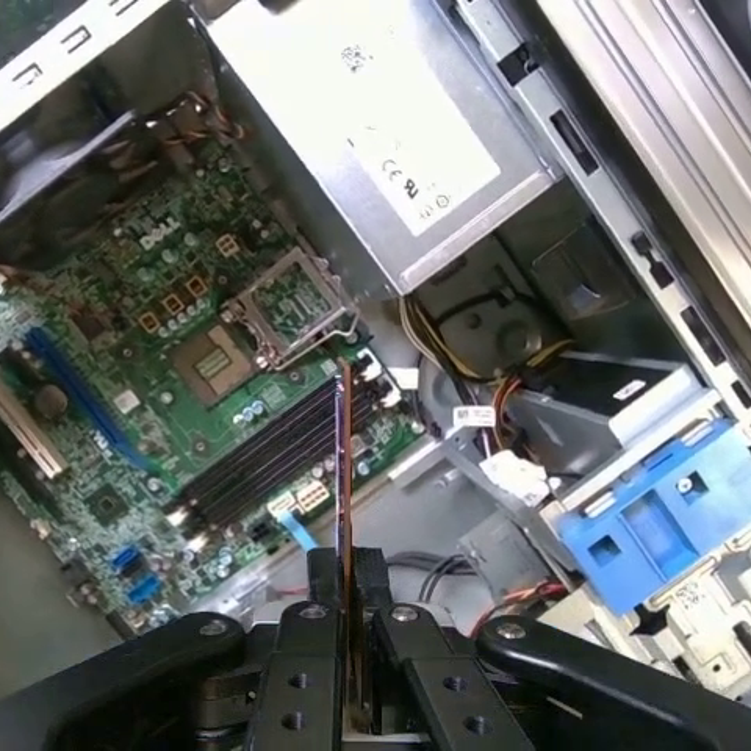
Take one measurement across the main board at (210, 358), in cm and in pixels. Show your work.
True size: about 24.5 cm
Edges: (18, 506), (326, 270)
Apparent size = sqrt((326 - 18)^2 + (506 - 270)^2) = 388 px
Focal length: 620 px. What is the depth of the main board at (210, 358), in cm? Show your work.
Depth = focal length * true size / apparent size = 620 * 24.5 / 388 = 39.1 cm
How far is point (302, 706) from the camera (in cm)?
8.3
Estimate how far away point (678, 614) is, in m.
0.260
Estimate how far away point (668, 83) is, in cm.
38.7
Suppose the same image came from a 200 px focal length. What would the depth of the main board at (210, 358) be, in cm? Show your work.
Depth = focal length * true size / apparent size = 200 * 24.5 / 388 = 12.6 cm
